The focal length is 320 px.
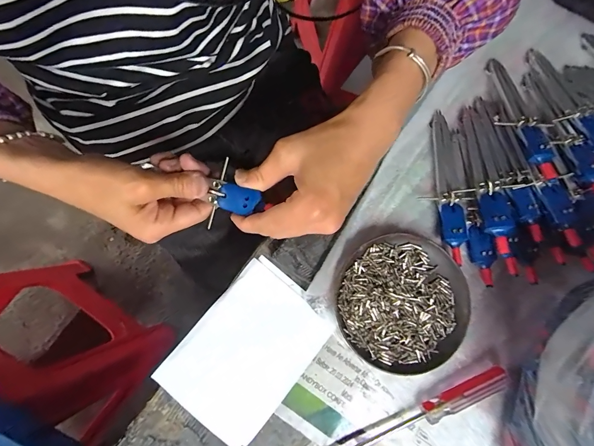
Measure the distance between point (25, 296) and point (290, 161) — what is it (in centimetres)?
96.8

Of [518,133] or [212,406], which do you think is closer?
[212,406]

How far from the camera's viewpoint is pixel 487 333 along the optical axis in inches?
12.03

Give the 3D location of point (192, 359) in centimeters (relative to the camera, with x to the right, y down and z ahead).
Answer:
(-9.0, 11.8, 27.7)

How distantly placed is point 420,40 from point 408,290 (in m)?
0.206

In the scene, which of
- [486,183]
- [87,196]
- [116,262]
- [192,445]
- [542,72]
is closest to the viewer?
[87,196]

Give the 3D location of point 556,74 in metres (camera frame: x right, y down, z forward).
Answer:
(0.274, -0.157, 0.340)

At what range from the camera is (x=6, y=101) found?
0.293 meters

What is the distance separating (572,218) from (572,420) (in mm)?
167

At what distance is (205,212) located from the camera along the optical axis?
0.270 m

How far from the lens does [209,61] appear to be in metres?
0.331

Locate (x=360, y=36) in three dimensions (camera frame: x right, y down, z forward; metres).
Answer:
(0.134, -0.397, 0.682)

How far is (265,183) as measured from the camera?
0.253 metres

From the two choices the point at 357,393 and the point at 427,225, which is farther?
the point at 427,225

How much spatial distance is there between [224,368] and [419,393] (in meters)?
0.175

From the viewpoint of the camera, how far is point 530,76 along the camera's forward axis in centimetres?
34.5

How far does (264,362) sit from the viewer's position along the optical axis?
0.940 ft

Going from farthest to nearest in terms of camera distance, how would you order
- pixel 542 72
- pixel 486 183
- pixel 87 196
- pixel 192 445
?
1. pixel 542 72
2. pixel 486 183
3. pixel 192 445
4. pixel 87 196

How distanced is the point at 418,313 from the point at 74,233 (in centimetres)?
91.8

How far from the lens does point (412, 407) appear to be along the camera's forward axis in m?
0.285

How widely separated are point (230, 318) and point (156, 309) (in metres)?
0.630

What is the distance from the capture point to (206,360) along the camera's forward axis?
280 mm
